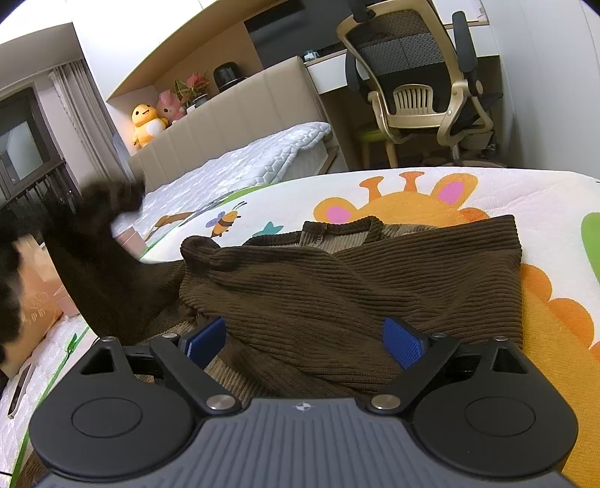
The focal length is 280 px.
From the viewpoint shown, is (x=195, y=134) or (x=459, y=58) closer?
(x=459, y=58)

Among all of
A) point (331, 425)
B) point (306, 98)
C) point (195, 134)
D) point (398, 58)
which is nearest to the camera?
point (331, 425)

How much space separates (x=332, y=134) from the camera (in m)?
1.225

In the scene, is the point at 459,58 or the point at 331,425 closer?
the point at 331,425

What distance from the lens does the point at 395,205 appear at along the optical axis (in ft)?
0.840

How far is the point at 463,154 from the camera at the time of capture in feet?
3.673

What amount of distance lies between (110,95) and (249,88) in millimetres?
1351

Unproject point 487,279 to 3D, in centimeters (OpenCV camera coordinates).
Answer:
(9.3, 1.1, 12.1)

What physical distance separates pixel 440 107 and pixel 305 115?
0.620 meters

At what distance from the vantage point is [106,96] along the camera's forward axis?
1520mm

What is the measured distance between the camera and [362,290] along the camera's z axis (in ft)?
0.513

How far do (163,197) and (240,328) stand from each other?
127.7 cm

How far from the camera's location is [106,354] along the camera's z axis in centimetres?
7.1

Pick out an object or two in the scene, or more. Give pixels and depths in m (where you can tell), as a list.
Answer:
- office chair (416,74): 0.898 m
- cartoon-print sheet (412,195): 0.257 m
- yellow plush toy (144,124): 1.776 m
- small pink box (129,240)
- brown corduroy garment (337,285): 0.168 m
- paper bag (35,300)

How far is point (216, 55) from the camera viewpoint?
1524mm

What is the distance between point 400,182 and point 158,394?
0.951ft

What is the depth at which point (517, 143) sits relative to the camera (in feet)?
3.318

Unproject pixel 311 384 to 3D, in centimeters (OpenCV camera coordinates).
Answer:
(0.3, 5.9, 12.2)
